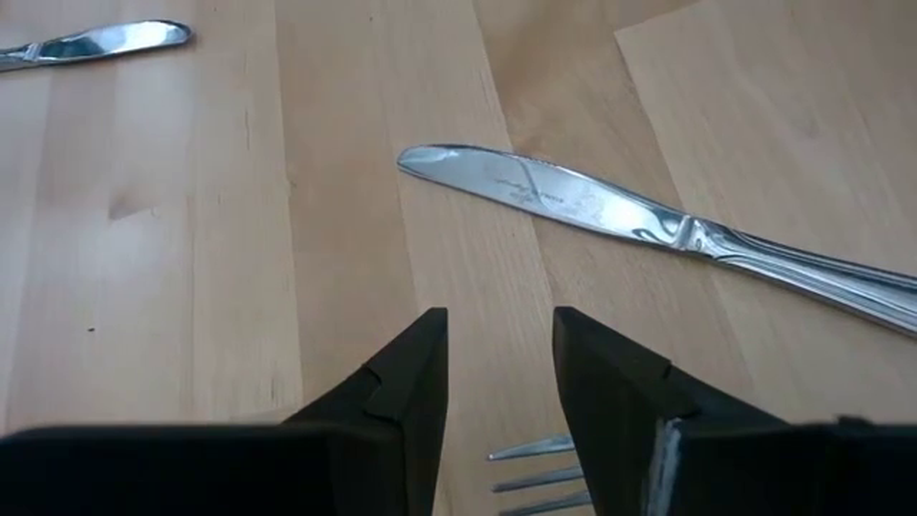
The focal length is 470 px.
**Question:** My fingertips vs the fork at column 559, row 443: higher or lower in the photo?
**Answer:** higher

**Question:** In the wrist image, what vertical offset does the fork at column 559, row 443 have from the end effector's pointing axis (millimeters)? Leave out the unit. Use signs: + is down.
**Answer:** 44

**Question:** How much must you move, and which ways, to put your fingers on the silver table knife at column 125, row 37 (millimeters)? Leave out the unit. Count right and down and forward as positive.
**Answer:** [-187, -79, 174]

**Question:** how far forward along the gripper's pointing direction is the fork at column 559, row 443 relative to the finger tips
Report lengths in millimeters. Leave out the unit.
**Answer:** 13

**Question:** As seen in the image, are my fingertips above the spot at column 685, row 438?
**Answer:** yes

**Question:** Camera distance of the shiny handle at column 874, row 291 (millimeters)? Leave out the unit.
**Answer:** 125

